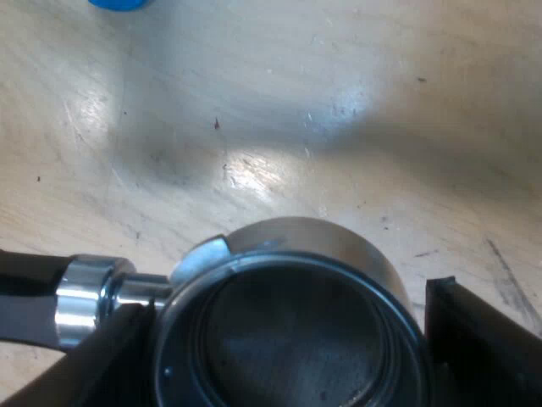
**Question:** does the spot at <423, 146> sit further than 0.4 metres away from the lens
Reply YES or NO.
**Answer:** NO.

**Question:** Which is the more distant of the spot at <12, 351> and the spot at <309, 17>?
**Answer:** The spot at <12, 351>.

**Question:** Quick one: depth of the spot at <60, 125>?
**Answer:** Roughly 0.291 metres.

